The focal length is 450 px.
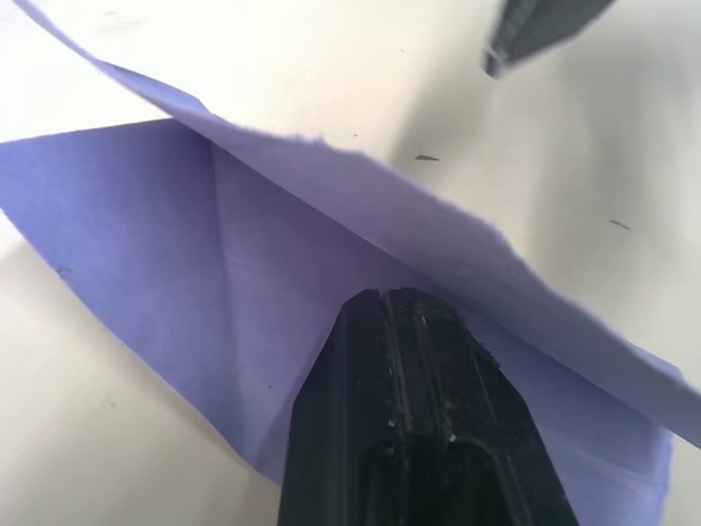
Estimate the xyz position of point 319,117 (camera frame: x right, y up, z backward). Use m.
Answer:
(-0.009, 0.044, -0.136)

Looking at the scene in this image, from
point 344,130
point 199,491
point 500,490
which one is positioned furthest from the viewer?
point 344,130

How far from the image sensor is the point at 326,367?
67 mm

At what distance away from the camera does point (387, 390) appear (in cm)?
6.0

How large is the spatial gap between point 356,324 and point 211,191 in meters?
0.051

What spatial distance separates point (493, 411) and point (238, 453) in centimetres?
5.0

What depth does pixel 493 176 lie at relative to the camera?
0.139 meters

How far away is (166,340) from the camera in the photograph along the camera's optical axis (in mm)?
92

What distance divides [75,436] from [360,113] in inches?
4.41

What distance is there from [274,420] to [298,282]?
0.029 metres

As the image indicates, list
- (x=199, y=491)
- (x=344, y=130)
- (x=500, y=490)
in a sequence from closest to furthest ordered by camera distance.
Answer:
(x=500, y=490) → (x=199, y=491) → (x=344, y=130)

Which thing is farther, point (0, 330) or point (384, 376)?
point (0, 330)

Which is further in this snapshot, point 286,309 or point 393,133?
point 393,133

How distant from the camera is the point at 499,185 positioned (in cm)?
13.8

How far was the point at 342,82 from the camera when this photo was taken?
14.6cm

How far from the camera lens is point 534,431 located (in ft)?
0.197

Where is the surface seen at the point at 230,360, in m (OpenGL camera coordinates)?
(-0.025, -0.021, -0.094)

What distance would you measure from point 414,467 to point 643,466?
6.8cm

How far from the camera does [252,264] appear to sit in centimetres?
10.0

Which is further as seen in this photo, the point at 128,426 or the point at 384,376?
the point at 128,426

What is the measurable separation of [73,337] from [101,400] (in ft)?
0.046

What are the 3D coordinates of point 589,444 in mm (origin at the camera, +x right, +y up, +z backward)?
(50, -38, -92)

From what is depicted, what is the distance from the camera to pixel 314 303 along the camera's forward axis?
9.6 centimetres
